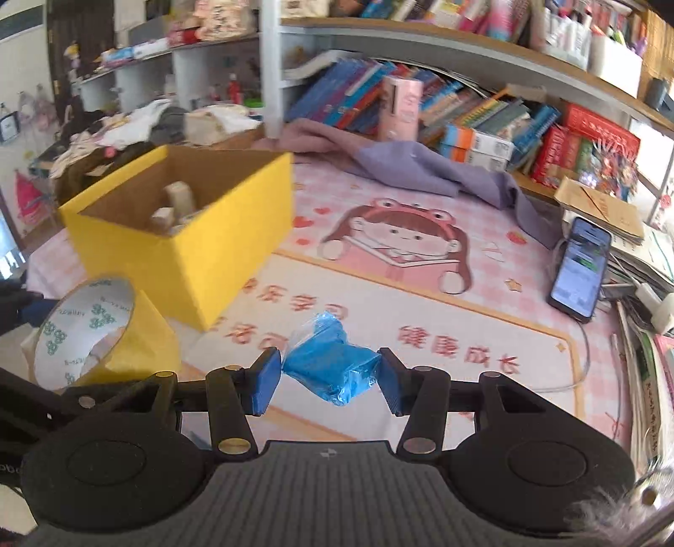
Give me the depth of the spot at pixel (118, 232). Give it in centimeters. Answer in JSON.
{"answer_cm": 25}

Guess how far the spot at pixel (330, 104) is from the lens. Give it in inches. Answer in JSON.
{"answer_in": 27}

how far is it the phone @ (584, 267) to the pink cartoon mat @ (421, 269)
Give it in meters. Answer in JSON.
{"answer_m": 0.25}

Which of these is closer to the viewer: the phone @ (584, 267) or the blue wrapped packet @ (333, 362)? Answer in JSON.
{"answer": "blue wrapped packet"}

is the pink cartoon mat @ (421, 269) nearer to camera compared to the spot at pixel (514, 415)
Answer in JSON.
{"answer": false}

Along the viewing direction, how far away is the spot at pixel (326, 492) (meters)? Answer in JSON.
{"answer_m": 0.04}

